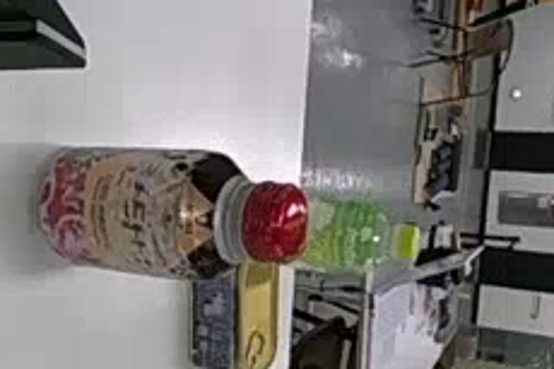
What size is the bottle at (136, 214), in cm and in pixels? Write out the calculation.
True size ≈ 13.0 cm
Endpoints: (42, 214), (307, 214)
Apparent size = 307 − 42 = 265 px
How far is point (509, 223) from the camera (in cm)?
735.7
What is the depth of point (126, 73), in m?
0.310
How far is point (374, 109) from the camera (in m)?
3.667
